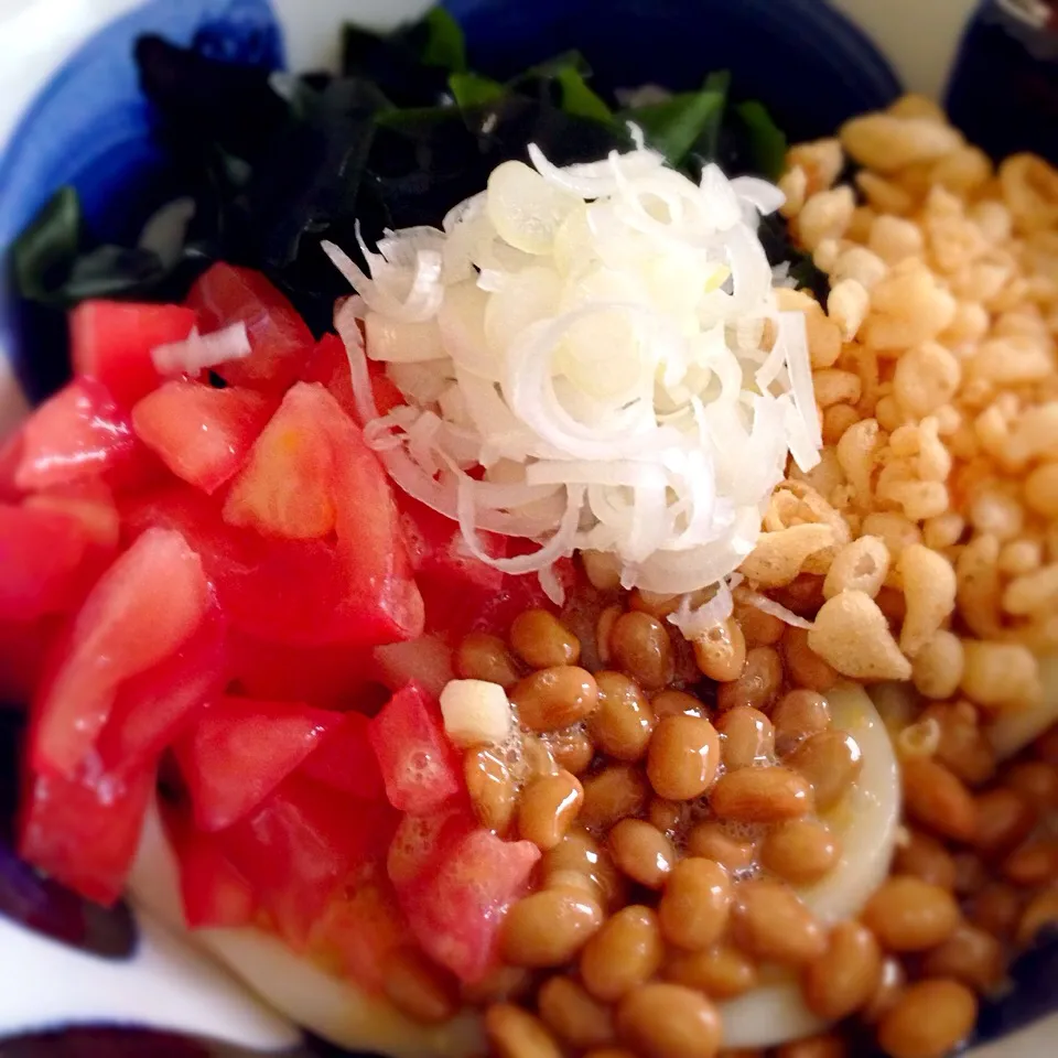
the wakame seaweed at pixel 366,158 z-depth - 0.202 metres.
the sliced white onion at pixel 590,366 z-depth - 0.182 metres.
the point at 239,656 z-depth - 0.177 metres.
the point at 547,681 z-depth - 0.179 metres.
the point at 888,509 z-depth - 0.185 metres.
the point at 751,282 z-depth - 0.190 metres.
